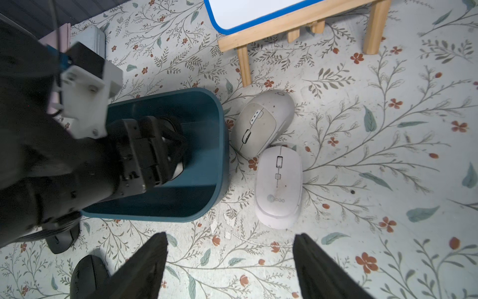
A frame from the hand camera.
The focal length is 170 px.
what is distance of the grey mouse at (90, 275) to the camera
In centimetres, please. Tell me briefly. The depth is 26.1 cm.
The gripper should point straight at the grey mouse at (90, 275). How far must it move in each in-plane direction? In centimetres, please. Tell me briefly. Correction is 22.1 cm to the left and 19.7 cm down.
